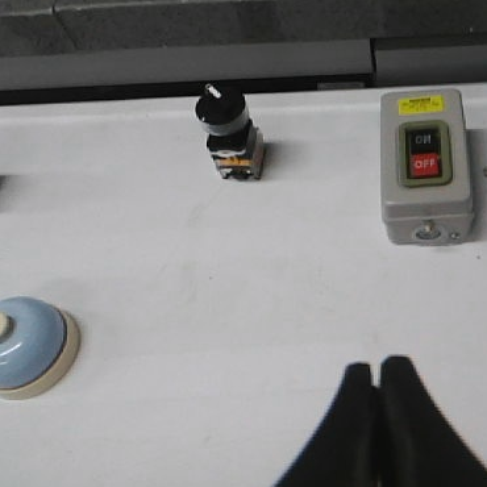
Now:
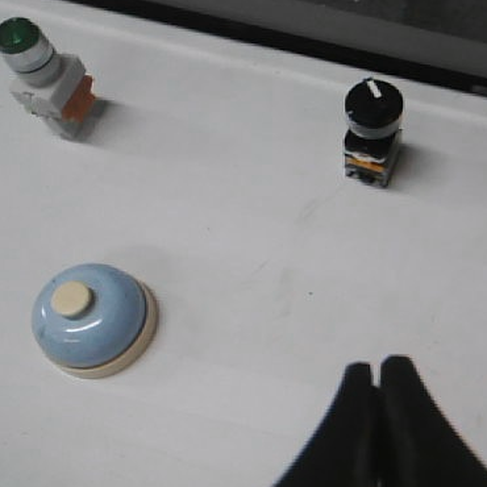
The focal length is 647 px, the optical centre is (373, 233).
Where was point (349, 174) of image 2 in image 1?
[225, 176]
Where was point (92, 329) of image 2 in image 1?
[18, 349]
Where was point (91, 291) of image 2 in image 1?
[9, 317]
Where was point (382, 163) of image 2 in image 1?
[245, 155]
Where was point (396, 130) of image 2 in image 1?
[248, 123]
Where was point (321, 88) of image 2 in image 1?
[187, 118]
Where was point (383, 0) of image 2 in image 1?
[212, 27]
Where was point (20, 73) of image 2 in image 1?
out of view
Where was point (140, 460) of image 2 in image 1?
[85, 450]
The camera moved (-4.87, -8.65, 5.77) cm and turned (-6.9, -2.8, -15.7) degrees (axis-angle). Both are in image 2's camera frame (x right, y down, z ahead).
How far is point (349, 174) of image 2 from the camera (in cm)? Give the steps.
Same point in image 1: (225, 176)
Lens distortion: small
Without the rotation = (225, 176) rotated by (6.9, 2.8, 15.7) degrees = (287, 64)
Parallax in y = 64 − 174 = -110 px
Pixels from centre = 64 − 233 = -169 px
Depth = (focal length × move down − pixels from centre × move ahead) / parallax = (647 × (-8.65) − (-169) × 5.77) / (-110) = (-5596.55 − (-975.13)) / (-110) = -4621.42 / (-110) = 42.0 cm
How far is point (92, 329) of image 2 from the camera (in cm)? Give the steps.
Same point in image 1: (18, 349)
Lens distortion: small
Without the rotation = (18, 349) rotated by (6.9, 2.8, 15.7) degrees = (53, 176)
Parallax in y = 176 − 329 = -153 px
Pixels from centre = 176 − 233 = -57 px
Depth = (focal length × move down − pixels from centre × move ahead) / parallax = (647 × (-8.65) − (-57) × 5.77) / (-153) = (-5596.55 − (-328.89)) / (-153) = -5267.66 / (-153) = 34.4 cm
